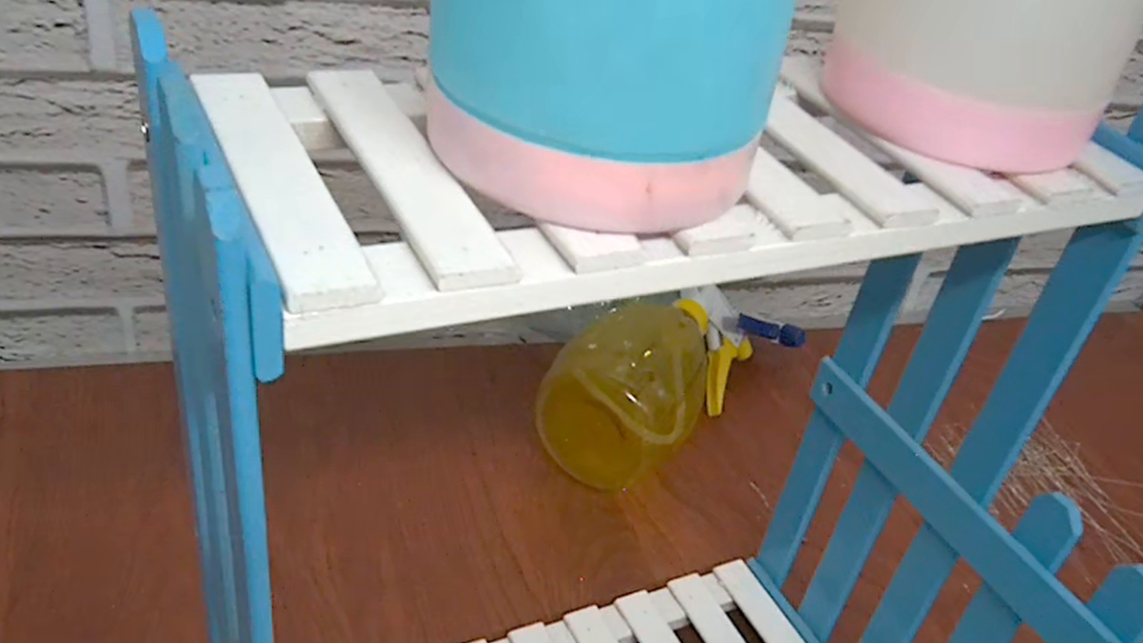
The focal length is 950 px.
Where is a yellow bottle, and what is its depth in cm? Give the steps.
Position in the image: (619, 418)
Edge pixels: (571, 342), (690, 436)
Size in pixels = sqrt((690 - 571)^2 + (436 - 342)^2) = 152 px
Actual size: about 8.8 cm
Distance from the camera = focal length * actual size / size in pixels = 950 * 8.8 / 152 = 55.0 cm
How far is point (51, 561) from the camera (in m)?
0.480
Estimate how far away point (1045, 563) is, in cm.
36.0
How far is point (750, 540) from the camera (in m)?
0.568
